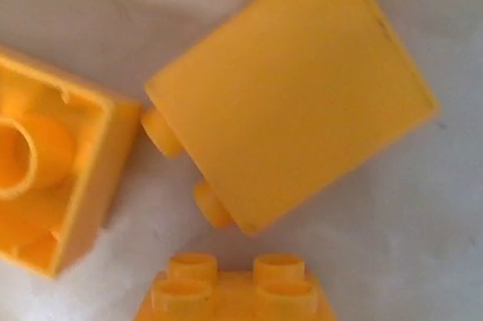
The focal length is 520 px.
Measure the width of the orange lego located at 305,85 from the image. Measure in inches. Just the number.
1.5
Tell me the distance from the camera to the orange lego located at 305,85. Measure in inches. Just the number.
3.3
